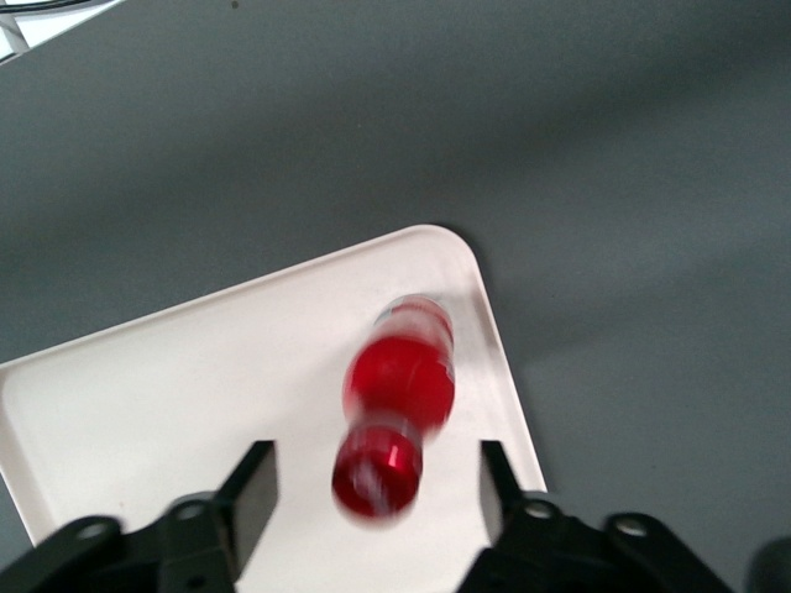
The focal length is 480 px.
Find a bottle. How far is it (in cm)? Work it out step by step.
Pixel: (399, 376)
Endpoints: (343, 400), (448, 413)
Size in pixels = √((448 - 343)² + (413 - 400)²) = 106 px
Actual size ≈ 4.4 cm
Distance = focal length · actual size / size in pixels = 480 · 4.4 / 106 = 19.9 cm
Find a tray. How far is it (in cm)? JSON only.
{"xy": [127, 419], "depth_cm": 34.3}
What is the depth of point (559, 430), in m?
0.32
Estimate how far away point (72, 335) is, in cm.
33.6
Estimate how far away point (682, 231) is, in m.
0.30
